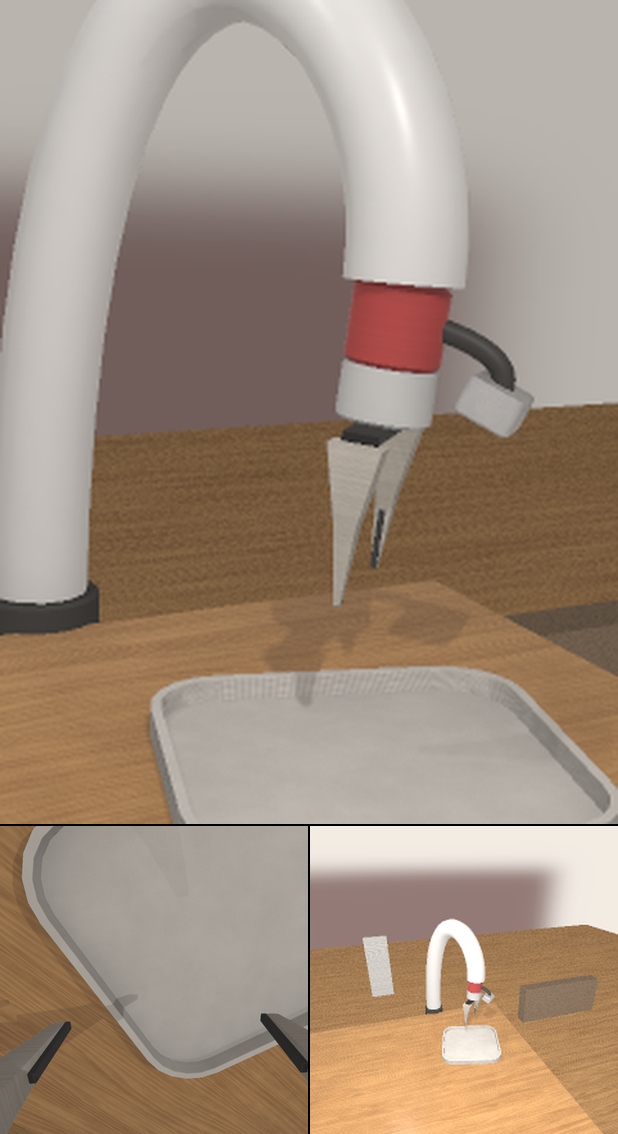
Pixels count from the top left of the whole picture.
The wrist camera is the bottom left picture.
The depth of the spot at pixel <69, 1000> is 8.7 inches.
The depth of the tray at pixel <207, 930> is 7.7 inches.
The depth of the spot at pixel <301, 896> is 7.4 inches.
The depth of the spot at pixel <66, 1071> is 10.0 inches.
The depth of the spot at pixel <45, 1007> is 8.8 inches.
The depth of the spot at pixel <79, 1044> is 9.5 inches.
By my estimate, the spot at pixel <236, 1117> is 11.5 inches from the camera.
The distance between the lens and the spot at pixel <179, 973> is 8.3 inches.
